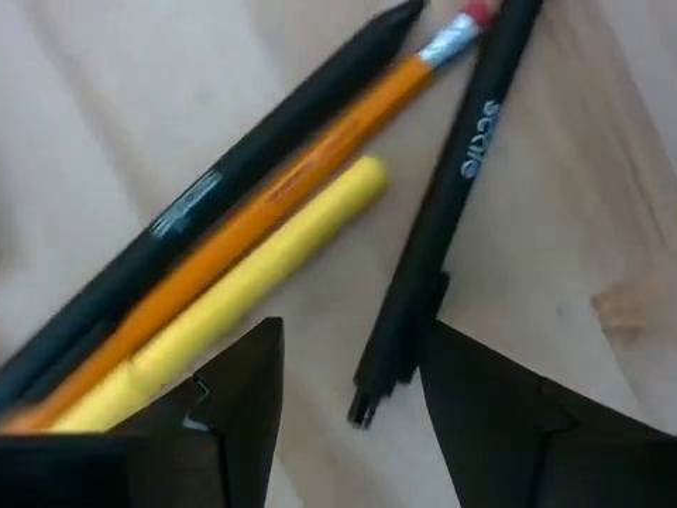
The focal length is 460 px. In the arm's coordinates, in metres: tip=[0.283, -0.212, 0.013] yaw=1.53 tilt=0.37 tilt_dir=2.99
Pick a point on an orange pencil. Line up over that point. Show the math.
Orange pencil: pixel (278, 198)
Spot straight below the gripper: (349, 333)
Offset right in the image ~ -0.018 m
Offset up in the image ~ 0.034 m
Image right, in the arm's axes = (cos(yaw), sin(yaw)) = (cos(1.53), sin(1.53)) = (0.041, 0.999)
Image up, in the arm's axes = (-sin(yaw), cos(yaw)) = (-0.999, 0.041)
Move = offset right * image right + offset up * image up = -0.018 * (0.041, 0.999) + 0.034 * (-0.999, 0.041) = (-0.035, -0.017) m
Goal = tip + move = (0.283, -0.212) + (-0.035, -0.017) = (0.248, -0.229) m
Length of the move = sqrt((-0.035)**2 + (-0.017)**2) = 0.039 m
Lined up before moving (within 0.02 m)? 0.039 >= 0.02, so no
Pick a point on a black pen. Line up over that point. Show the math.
Black pen: pixel (422, 268)
Spot straight below the gripper: (349, 333)
Offset right in the image ~ 0.017 m
Offset up in the image ~ 0.017 m
Image right, in the arm's axes = (cos(yaw), sin(yaw)) = (cos(1.53), sin(1.53)) = (0.041, 0.999)
Image up, in the arm's axes = (-sin(yaw), cos(yaw)) = (-0.999, 0.041)
Move = offset right * image right + offset up * image up = 0.017 * (0.041, 0.999) + 0.017 * (-0.999, 0.041) = (-0.016, 0.018) m
Goal = tip + move = (0.283, -0.212) + (-0.016, 0.018) = (0.267, -0.194) m
Length of the move = sqrt((-0.016)**2 + 0.018**2) = 0.024 m
Lined up before moving (within 0.02 m)? 0.024 >= 0.02, so no
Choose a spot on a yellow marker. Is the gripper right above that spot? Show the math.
Yellow marker: pixel (244, 288)
Spot straight below the gripper: (349, 333)
Offset right in the image ~ -0.027 m
Offset up in the image ~ 0.013 m
Image right, in the arm's axes = (cos(yaw), sin(yaw)) = (cos(1.53), sin(1.53)) = (0.041, 0.999)
Image up, in the arm's axes = (-sin(yaw), cos(yaw)) = (-0.999, 0.041)
Move = offset right * image right + offset up * image up = -0.027 * (0.041, 0.999) + 0.013 * (-0.999, 0.041) = (-0.014, -0.026) m
Goal = tip + move = (0.283, -0.212) + (-0.014, -0.026) = (0.269, -0.238) m
Length of the move = sqrt((-0.014)**2 + (-0.026)**2) = 0.030 m
Lined up (within 0.02 m)? 0.030 >= 0.02, so no
